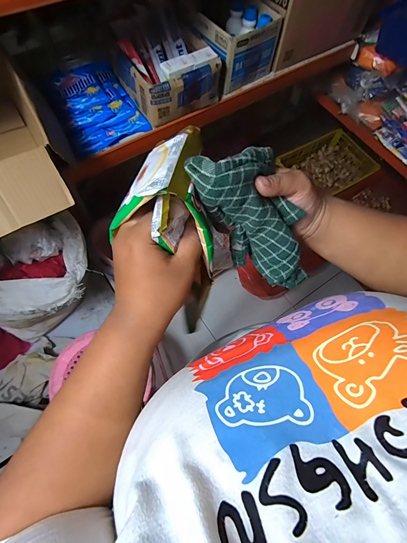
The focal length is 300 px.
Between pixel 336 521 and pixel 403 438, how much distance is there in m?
0.054

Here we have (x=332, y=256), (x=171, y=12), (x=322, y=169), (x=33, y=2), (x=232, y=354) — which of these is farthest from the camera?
(x=322, y=169)

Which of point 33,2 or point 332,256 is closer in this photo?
point 332,256

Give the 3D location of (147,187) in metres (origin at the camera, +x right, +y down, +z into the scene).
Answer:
(-0.044, -0.067, 0.239)

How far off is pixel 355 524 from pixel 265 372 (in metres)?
0.091

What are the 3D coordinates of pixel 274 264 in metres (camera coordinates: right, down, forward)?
(0.075, -0.007, 0.318)

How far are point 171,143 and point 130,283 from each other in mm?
131

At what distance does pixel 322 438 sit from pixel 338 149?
6.182ft

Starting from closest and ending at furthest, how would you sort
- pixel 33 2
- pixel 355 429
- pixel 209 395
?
pixel 355 429 < pixel 209 395 < pixel 33 2

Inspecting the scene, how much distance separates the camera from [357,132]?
1.039 meters

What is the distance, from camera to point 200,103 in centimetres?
68.3

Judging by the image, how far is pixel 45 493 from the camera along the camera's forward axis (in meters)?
0.228

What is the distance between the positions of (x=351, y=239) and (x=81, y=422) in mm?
308

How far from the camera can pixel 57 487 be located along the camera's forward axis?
233 millimetres

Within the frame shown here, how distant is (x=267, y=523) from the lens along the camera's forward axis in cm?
14.2

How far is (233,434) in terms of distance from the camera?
0.179 metres

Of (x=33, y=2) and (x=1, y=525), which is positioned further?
(x=33, y=2)

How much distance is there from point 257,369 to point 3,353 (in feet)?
4.226

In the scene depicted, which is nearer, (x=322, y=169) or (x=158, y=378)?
(x=158, y=378)

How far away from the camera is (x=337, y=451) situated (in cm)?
16.3

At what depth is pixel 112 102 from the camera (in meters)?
0.659

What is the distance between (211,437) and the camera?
7.16 inches

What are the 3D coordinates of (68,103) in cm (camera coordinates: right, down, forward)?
(-28.9, -35.9, 64.2)
